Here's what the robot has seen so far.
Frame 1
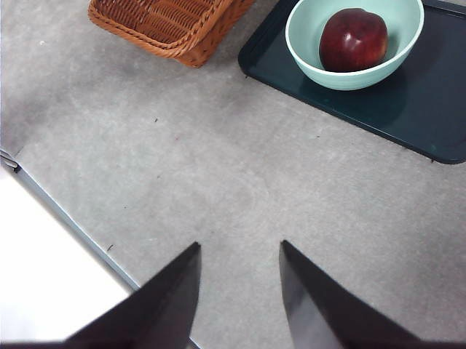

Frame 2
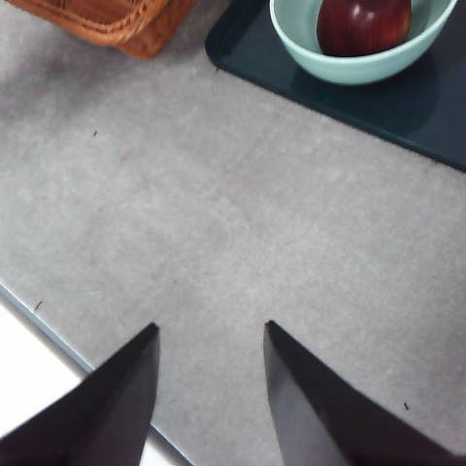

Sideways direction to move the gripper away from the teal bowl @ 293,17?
left
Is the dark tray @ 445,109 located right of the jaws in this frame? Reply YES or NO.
YES
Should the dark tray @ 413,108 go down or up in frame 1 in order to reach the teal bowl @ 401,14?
up
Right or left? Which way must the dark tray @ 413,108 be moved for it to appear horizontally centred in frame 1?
left
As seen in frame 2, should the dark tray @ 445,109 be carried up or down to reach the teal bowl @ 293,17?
up
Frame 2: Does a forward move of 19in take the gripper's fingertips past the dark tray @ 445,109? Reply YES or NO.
YES
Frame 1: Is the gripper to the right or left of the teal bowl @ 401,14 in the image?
left
